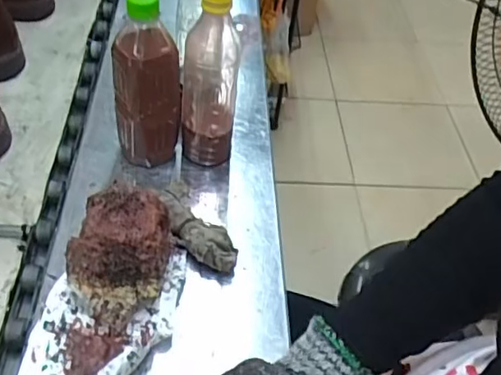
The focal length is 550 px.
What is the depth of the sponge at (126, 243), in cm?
49.4
